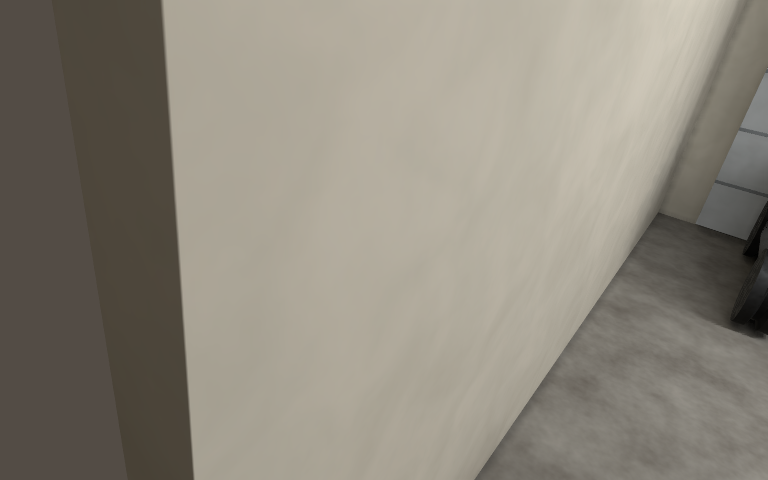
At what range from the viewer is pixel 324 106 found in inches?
20.37

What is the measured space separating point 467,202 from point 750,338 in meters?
3.442

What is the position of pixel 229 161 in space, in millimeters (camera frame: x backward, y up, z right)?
(-444, 68, -134)

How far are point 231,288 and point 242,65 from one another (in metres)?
0.213

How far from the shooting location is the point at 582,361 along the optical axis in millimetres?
2950

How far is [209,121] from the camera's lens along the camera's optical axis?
0.412 meters

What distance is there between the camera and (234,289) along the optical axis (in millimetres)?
511

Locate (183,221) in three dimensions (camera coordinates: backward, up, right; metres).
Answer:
(-0.429, 0.016, -0.168)

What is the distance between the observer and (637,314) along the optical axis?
347.8cm

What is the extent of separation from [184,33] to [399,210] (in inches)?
16.21

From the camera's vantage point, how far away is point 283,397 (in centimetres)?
66.3

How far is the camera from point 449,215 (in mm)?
882

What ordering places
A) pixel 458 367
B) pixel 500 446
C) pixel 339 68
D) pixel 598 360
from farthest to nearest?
pixel 598 360 > pixel 500 446 > pixel 458 367 > pixel 339 68

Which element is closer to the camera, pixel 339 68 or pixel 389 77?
pixel 339 68

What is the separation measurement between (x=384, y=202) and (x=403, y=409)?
559 mm

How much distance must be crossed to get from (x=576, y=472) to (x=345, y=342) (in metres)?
1.967

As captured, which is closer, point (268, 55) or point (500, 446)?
point (268, 55)

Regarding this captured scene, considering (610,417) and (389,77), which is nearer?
(389,77)

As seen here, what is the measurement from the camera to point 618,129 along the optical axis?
1.837 m

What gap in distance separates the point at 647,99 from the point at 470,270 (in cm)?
150.6

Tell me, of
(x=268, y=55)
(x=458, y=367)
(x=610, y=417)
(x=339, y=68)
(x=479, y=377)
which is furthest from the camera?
(x=610, y=417)

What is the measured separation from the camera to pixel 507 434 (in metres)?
2.396

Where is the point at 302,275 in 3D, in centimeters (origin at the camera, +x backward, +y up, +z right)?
(-59.6, -4.1, -9.5)
